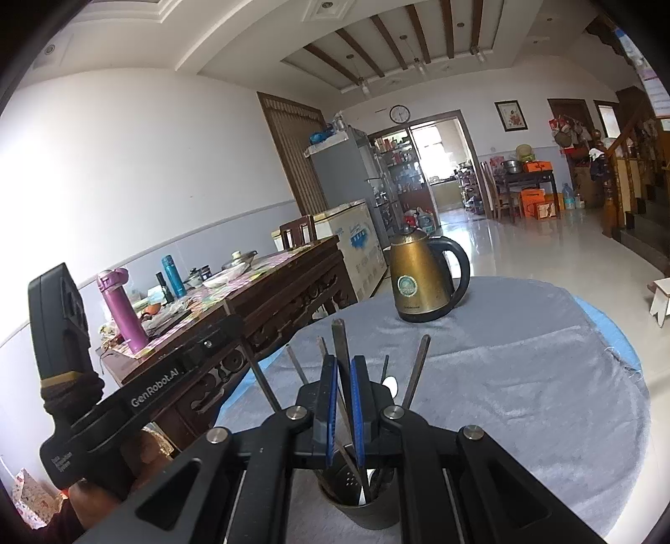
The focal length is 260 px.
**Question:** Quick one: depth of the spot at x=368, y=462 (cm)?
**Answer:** Roughly 6.7 centimetres.

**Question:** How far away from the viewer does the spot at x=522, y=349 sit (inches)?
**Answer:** Somewhere near 15.0 inches.

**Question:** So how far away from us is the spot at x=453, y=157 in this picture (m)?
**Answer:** It's about 3.952 metres away.

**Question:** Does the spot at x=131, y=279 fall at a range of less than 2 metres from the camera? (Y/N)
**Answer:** Y

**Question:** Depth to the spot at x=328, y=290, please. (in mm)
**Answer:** Maybe 1041 millimetres.

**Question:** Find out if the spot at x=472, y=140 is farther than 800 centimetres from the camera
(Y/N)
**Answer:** N

